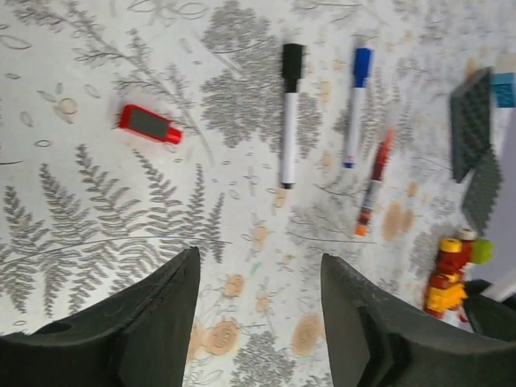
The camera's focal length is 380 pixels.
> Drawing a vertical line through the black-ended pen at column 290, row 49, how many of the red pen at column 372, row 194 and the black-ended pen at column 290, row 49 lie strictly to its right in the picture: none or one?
one
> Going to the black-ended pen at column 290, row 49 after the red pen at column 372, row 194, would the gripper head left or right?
left
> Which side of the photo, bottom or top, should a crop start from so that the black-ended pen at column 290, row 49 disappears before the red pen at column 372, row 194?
top
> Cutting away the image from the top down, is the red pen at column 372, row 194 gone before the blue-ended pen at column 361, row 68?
no
